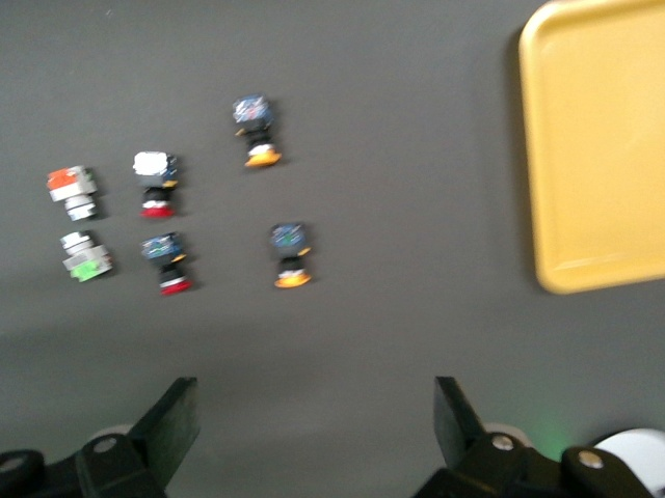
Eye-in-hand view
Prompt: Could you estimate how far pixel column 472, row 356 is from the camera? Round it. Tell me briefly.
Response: About 22 in.

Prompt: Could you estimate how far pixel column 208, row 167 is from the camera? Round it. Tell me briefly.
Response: About 20 in.

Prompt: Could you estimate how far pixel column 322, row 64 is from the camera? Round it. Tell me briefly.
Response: About 19 in.

